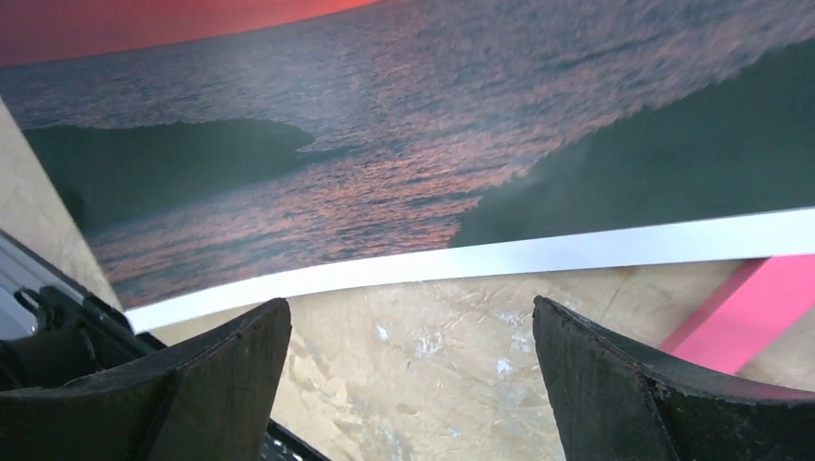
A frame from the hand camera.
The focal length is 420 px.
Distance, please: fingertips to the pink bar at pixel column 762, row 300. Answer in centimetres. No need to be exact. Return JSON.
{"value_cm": 13}
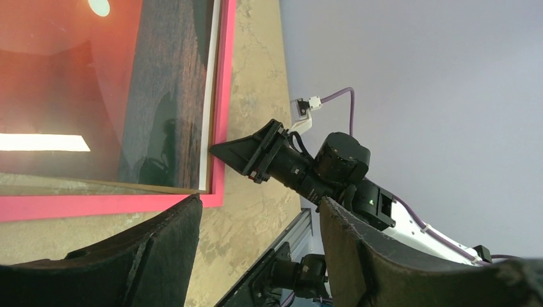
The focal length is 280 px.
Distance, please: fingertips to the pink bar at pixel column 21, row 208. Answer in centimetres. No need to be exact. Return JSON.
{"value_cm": 24}
